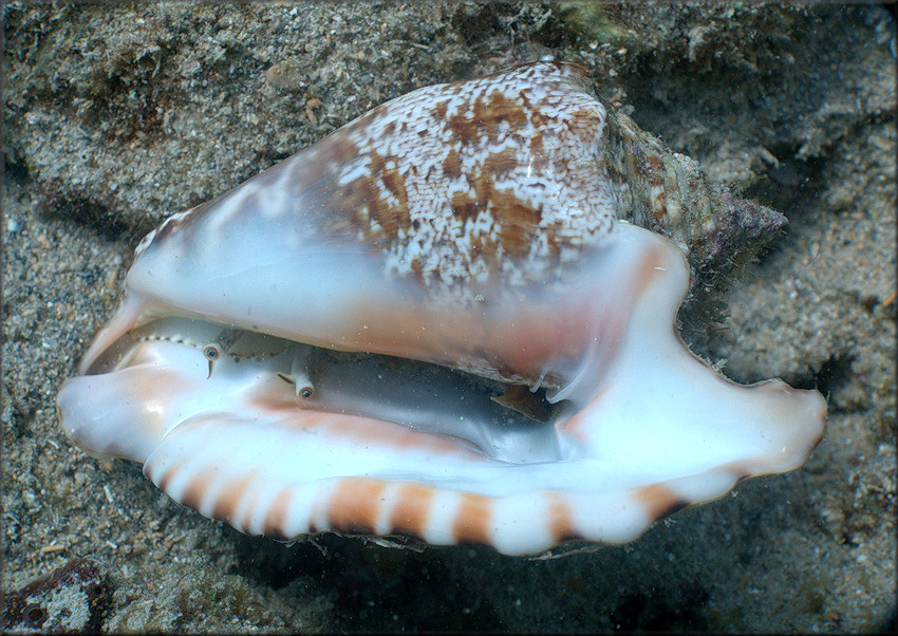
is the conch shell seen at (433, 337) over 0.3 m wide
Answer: no
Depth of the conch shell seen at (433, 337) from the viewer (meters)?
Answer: 0.209 m
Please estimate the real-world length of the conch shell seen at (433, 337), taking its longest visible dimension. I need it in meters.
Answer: 0.225 m
